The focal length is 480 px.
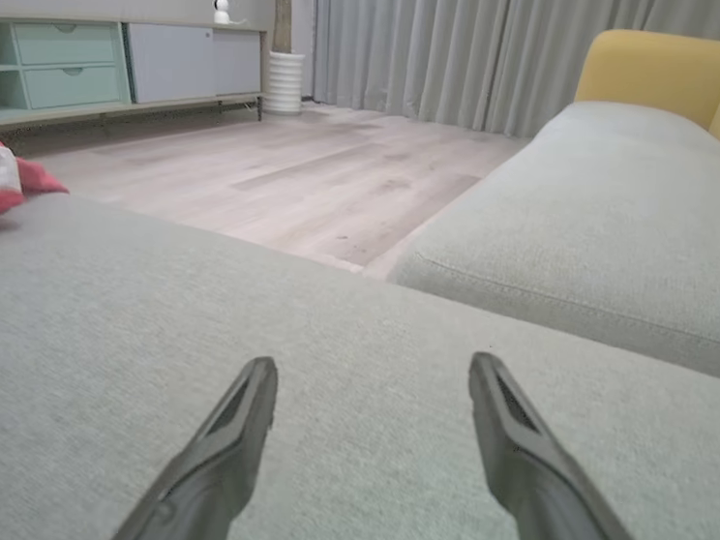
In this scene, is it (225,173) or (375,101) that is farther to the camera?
(375,101)

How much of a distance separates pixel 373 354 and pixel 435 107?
11.992 ft

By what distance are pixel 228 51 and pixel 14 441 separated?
282.1 centimetres

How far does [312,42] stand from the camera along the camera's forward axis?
3.868m

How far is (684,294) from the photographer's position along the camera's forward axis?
423 mm

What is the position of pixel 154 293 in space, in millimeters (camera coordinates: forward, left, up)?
(280, 120, -14)

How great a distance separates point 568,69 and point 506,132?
0.525m

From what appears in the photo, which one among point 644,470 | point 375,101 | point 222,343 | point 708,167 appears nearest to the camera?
point 644,470

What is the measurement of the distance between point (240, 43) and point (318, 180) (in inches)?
49.02

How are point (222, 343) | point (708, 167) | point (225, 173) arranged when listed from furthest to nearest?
point (225, 173)
point (708, 167)
point (222, 343)

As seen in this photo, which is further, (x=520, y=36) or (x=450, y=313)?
(x=520, y=36)

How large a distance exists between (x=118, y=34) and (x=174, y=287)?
2.229 m

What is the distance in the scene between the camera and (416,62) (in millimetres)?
3623

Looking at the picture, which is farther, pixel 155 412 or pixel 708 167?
pixel 708 167

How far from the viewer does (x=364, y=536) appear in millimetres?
142

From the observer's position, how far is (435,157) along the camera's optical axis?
256.8 cm

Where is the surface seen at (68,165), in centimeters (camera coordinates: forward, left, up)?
(187.1, 110.9, 39.6)

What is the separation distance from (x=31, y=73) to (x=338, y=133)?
1557 mm

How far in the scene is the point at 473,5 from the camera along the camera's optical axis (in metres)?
3.337

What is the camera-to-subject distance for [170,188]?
172.9cm

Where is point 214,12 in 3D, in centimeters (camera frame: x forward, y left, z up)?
(293.7, 83.9, 147.7)

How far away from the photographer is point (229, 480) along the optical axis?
0.077 metres

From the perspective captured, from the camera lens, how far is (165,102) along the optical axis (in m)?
2.374
